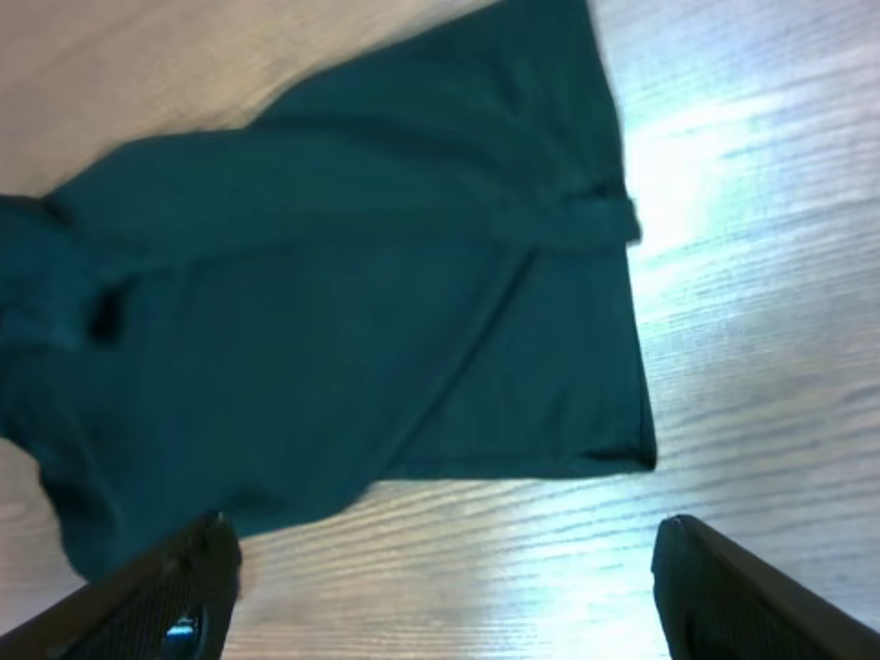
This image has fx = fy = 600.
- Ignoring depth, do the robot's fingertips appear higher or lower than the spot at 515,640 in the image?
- higher
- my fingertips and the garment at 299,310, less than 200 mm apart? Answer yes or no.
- no
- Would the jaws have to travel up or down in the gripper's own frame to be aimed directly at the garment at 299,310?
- down
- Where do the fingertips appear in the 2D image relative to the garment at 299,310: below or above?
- below
